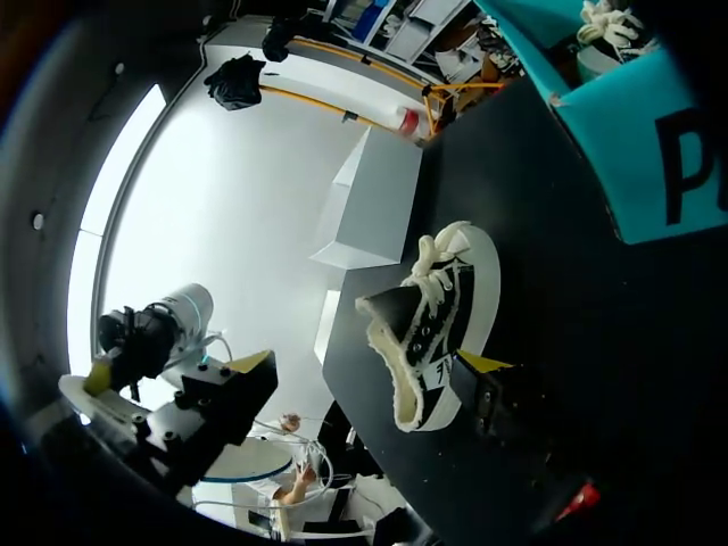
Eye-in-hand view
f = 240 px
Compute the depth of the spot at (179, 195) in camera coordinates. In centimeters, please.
122.1 centimeters.

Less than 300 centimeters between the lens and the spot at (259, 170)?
Yep.

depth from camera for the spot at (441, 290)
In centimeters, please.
22.9 centimeters.

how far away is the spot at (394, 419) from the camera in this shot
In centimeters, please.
33.8 centimeters.

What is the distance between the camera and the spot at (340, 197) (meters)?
0.800 meters.

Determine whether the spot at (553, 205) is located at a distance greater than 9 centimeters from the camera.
Yep.

